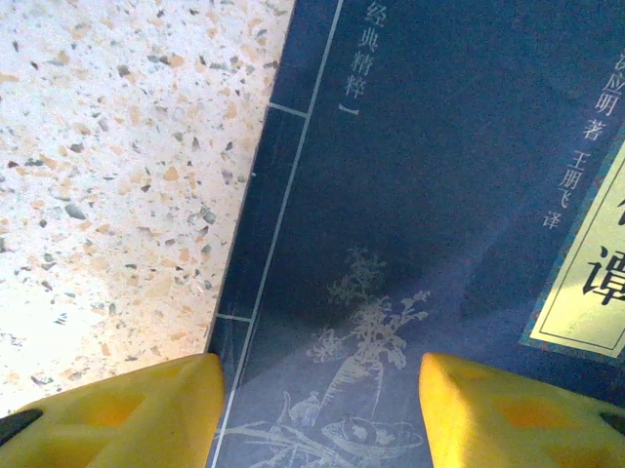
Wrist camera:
Prompt: how far away is point (268, 163) from the camera in this shot
[m]
Response: 0.083 m

Prompt: Quick one: depth of point (363, 337)? [m]
Response: 0.097 m

Prompt: How far back from the lens is point (503, 108)? [m]
Response: 0.087 m

Prompt: Point (155, 136): more than 0.1 m from the lens or not? (yes/no)
Response: no

Prompt: How far off is point (5, 192) from whoever took this picture? [m]
Response: 0.078 m

